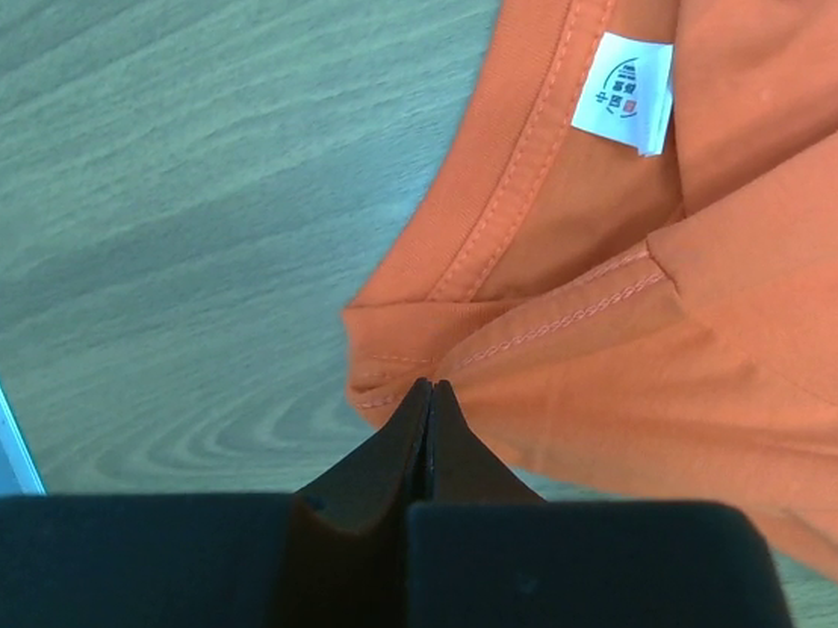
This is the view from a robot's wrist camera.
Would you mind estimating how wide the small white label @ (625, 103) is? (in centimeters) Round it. ~2 centimeters
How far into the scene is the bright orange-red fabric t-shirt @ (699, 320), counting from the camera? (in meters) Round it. ~0.16 meters
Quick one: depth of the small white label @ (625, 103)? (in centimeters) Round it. ~16 centimeters
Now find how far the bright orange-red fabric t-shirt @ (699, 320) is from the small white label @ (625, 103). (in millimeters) ~61 millimeters
